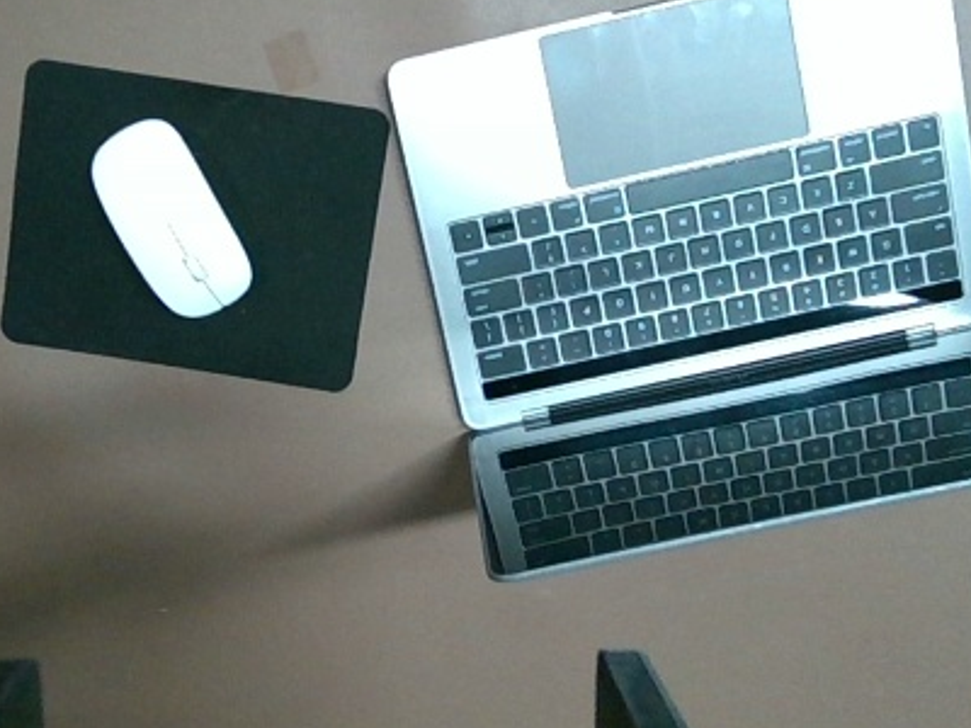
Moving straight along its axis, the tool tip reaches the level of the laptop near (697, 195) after 36.0 centimeters.
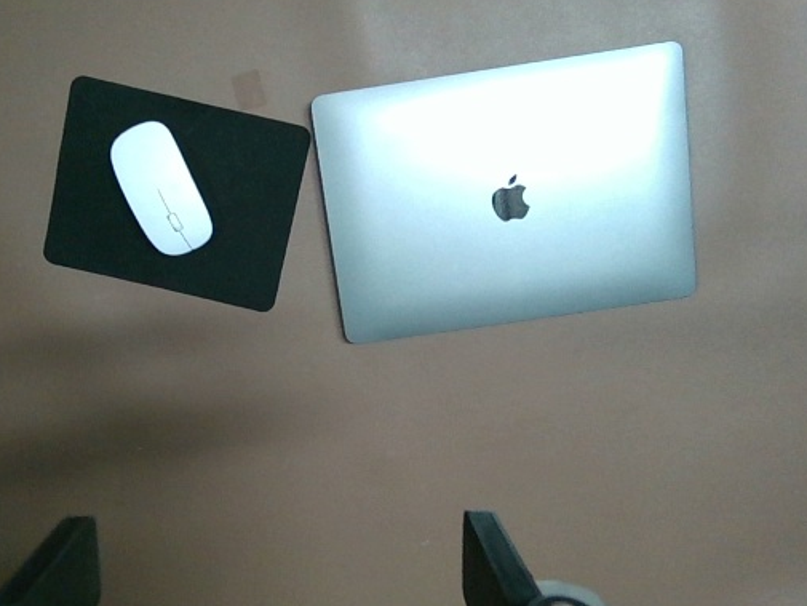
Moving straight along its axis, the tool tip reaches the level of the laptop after 36.1 centimeters.
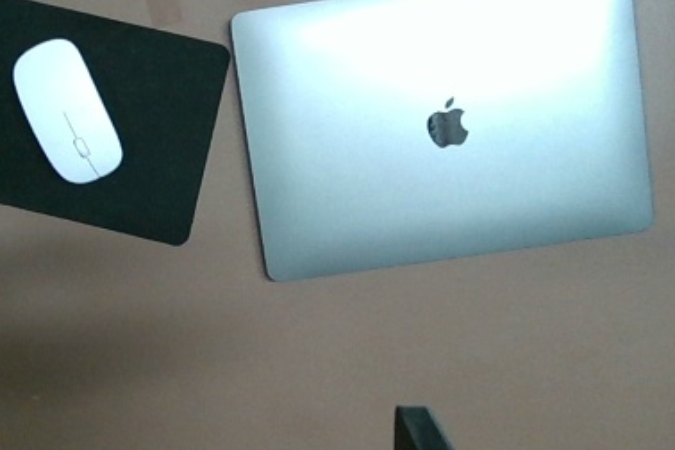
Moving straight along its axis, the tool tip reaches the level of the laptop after 37.1 centimeters.
